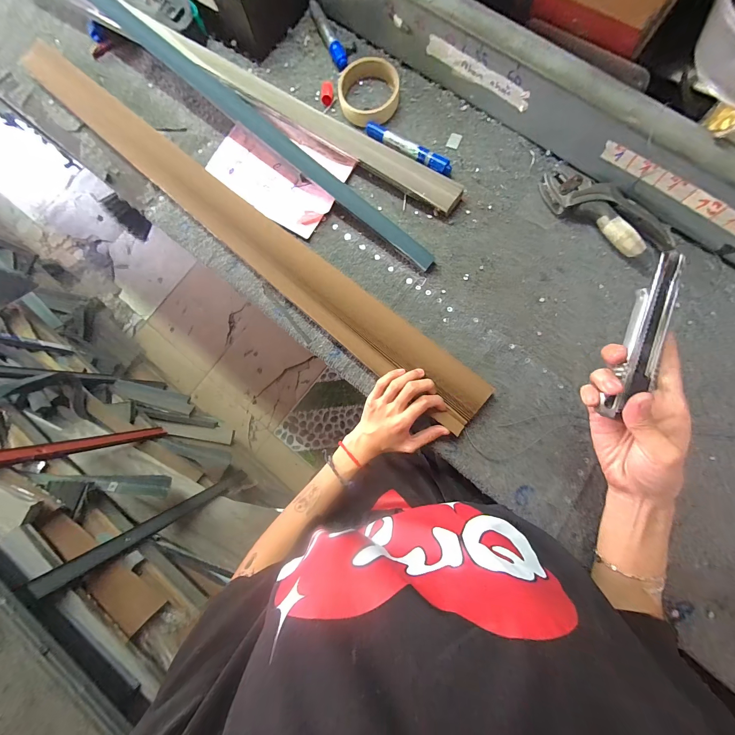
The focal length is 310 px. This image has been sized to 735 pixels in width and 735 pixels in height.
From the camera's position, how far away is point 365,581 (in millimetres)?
211

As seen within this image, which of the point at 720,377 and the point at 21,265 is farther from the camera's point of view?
the point at 21,265

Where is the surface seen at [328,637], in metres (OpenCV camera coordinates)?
(-0.023, 0.160, 0.184)

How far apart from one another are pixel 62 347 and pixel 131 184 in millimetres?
774

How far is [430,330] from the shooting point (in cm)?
42.1

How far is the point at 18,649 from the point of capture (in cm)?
30.9

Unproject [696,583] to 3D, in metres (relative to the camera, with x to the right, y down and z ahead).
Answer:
(0.384, 0.253, 0.363)

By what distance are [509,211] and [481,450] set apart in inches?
12.81

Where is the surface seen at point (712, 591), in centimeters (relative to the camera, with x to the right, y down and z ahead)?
(39.9, 25.9, 35.9)

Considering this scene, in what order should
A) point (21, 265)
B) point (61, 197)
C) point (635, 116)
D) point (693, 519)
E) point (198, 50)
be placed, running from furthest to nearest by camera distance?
point (61, 197), point (21, 265), point (198, 50), point (693, 519), point (635, 116)

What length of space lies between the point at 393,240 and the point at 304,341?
183 mm

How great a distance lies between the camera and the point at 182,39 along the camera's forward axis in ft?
1.421

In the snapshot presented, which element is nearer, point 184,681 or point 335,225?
point 184,681

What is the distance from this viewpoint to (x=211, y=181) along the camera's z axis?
0.438 meters

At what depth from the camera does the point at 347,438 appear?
16.98 inches

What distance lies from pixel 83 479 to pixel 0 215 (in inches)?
76.64

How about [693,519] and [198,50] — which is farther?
[198,50]

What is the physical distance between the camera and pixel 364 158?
1.410ft

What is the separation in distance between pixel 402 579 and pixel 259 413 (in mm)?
1277

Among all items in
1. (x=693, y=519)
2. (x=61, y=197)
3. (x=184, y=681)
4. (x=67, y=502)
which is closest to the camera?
(x=184, y=681)

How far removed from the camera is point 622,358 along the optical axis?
0.870 feet

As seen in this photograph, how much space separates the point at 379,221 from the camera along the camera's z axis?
1.369 ft

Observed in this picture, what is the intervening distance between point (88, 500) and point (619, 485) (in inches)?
30.96
